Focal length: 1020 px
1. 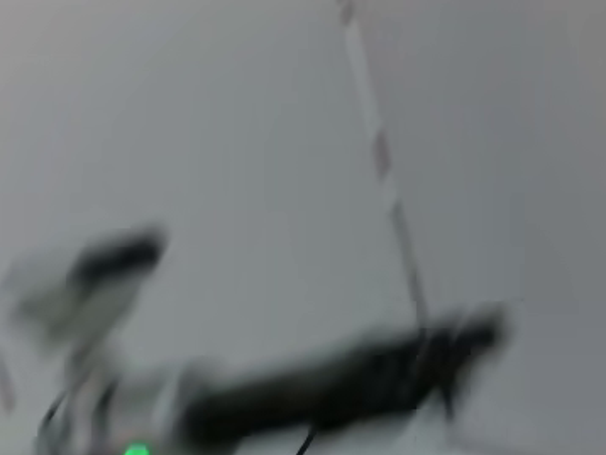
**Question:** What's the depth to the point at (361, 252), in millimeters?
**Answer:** Its depth is about 1023 mm.

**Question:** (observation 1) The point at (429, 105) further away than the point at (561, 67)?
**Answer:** Yes

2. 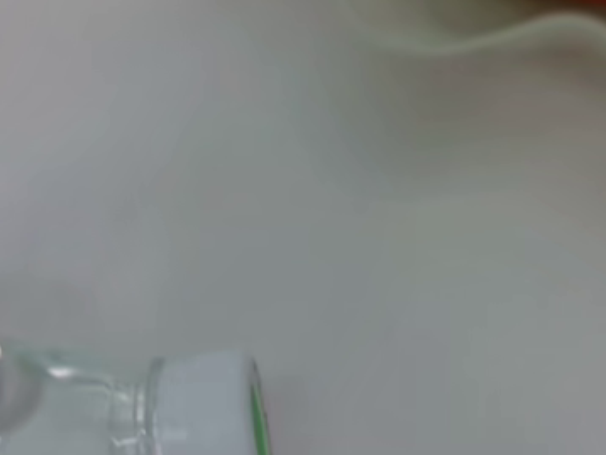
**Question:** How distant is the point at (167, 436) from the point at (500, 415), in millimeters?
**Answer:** Roughly 75 mm.

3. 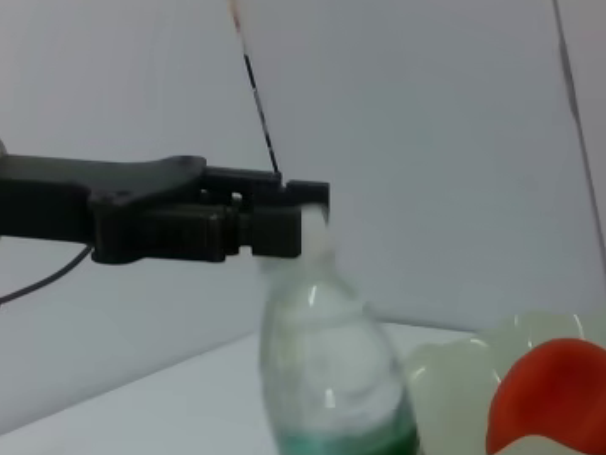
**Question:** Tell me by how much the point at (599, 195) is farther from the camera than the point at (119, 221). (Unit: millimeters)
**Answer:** by 294 mm

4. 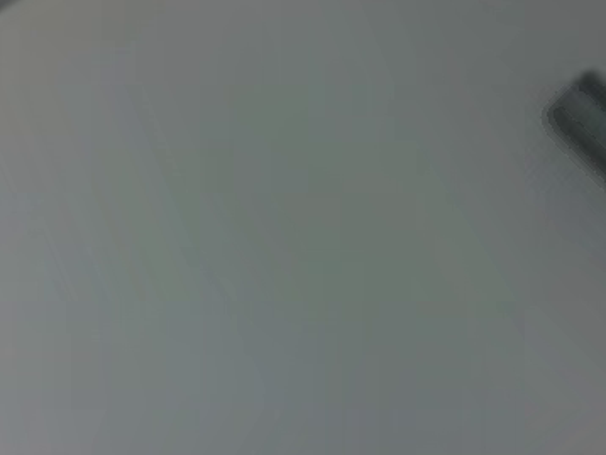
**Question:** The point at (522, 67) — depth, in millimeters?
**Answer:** Roughly 228 mm from the viewpoint.

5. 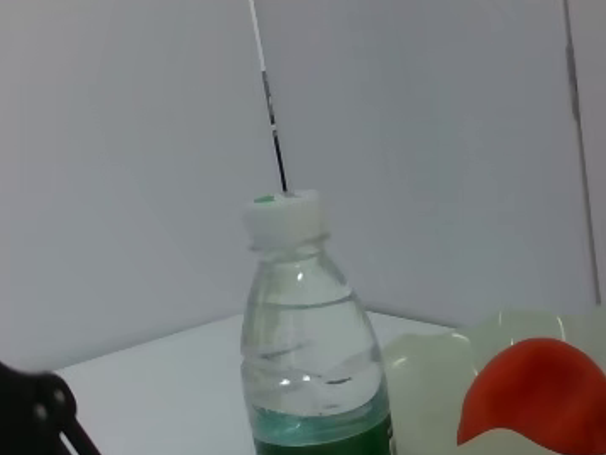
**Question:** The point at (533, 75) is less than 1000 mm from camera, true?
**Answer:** Yes

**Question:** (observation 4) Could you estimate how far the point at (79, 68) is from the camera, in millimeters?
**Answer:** Approximately 224 mm.

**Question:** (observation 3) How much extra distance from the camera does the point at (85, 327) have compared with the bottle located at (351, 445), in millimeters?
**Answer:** 532 mm more distance.

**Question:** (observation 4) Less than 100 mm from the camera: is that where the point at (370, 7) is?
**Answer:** No

